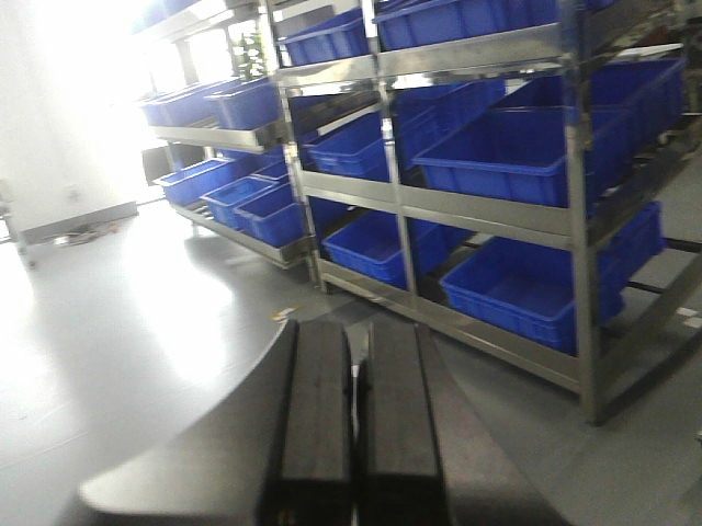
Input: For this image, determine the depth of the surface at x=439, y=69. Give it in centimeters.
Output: Approx. 143.8 cm.
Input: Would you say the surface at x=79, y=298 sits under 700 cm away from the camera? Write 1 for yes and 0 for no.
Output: 1
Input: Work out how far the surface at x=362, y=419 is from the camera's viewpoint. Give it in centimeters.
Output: Approx. 8.2 cm.
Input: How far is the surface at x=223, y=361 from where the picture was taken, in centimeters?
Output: Approx. 203.1 cm.
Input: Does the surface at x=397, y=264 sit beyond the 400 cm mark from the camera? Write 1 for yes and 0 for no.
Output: 0
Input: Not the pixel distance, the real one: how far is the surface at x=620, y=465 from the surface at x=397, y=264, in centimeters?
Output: Approx. 91.7 cm.
